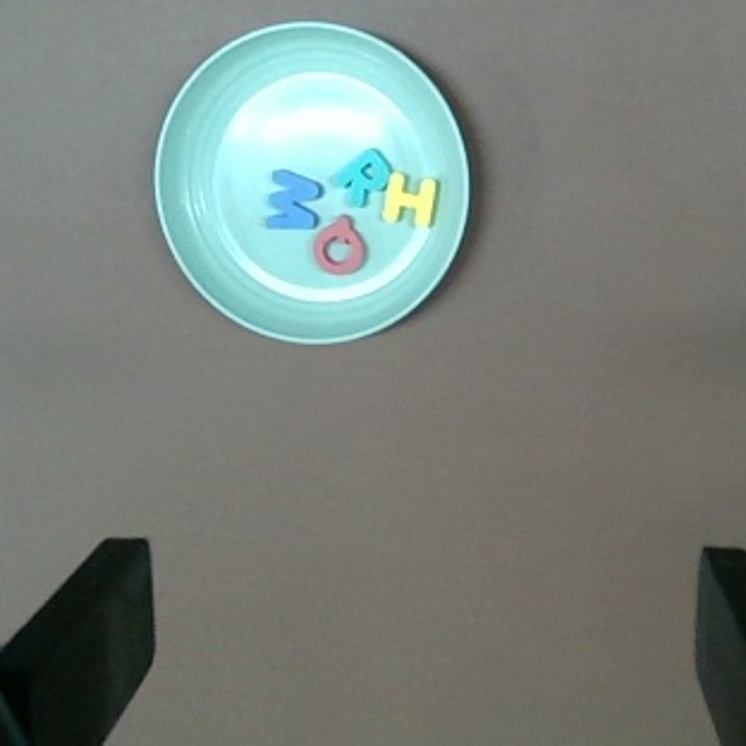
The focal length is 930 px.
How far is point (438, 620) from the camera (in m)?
0.63
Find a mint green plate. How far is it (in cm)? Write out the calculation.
Position in the image: (252, 268)
Endpoints: (312, 22), (312, 343)
Size in pixels = 343 - 22 = 321 px
Real size ~ 20.0 cm
Distance from the camera = focal length * real size / size in pixels = 930 * 20.0 / 321 = 57.9 cm
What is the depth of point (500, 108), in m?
0.58
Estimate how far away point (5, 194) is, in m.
0.62
